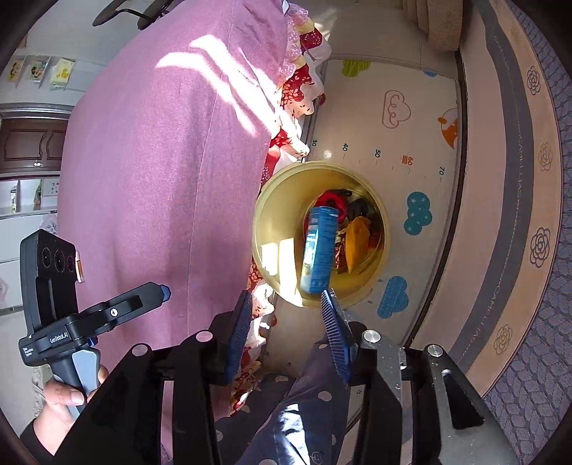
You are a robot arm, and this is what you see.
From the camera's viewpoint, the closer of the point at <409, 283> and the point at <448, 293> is the point at <448, 293>.
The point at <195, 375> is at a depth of 6 cm.
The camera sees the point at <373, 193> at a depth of 35 cm.
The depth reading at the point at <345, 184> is 57 cm.
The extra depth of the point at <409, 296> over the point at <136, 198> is 32 cm.
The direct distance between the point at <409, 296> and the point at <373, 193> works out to 40 cm.
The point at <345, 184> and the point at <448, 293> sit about 39 cm from each other.
